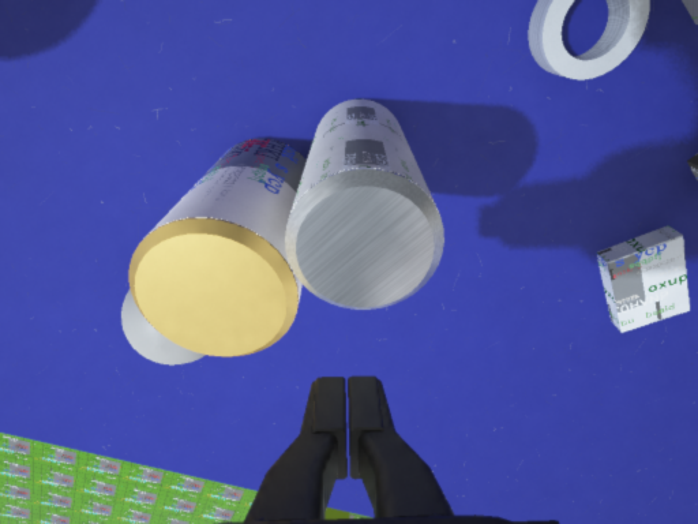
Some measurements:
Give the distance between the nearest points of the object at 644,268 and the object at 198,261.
19.6 cm
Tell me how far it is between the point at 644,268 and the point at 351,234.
24.4 cm
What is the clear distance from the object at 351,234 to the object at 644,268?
15.5 cm
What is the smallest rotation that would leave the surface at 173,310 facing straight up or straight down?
0°
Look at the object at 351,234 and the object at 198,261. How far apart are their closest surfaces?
0.5 cm
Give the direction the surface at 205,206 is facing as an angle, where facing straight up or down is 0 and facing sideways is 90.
90°
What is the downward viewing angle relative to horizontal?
59°
